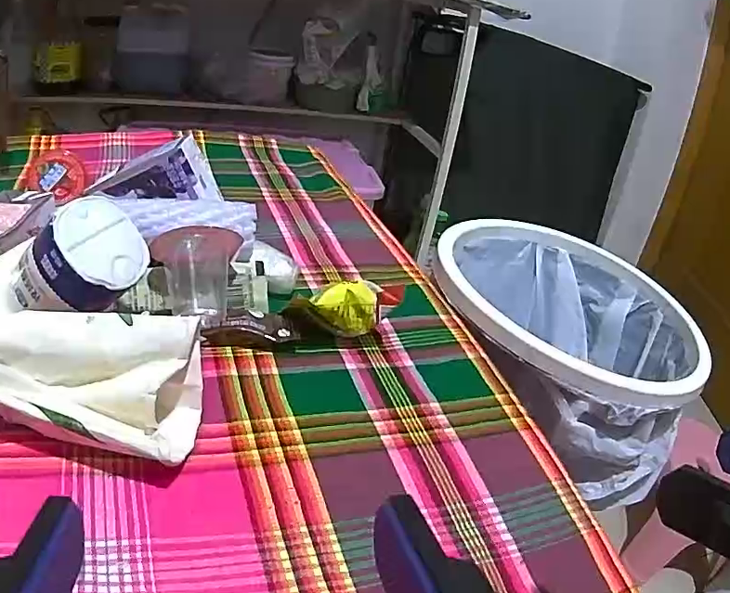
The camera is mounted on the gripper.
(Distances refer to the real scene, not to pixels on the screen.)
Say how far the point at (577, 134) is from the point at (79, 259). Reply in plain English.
The Euclidean distance from the point at (577, 134) to the point at (79, 259) measures 1.51 metres.
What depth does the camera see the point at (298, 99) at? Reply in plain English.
The point at (298, 99) is at a depth of 1.28 metres.
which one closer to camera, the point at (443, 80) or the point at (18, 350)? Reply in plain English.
Looking at the point at (443, 80) and the point at (18, 350), what sits nearer the lens is the point at (18, 350).
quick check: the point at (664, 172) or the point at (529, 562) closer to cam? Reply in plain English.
Looking at the point at (664, 172) and the point at (529, 562), the camera sits closer to the point at (529, 562).
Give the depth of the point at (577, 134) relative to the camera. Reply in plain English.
From the viewpoint of this photo, the point at (577, 134) is 1.46 metres away.
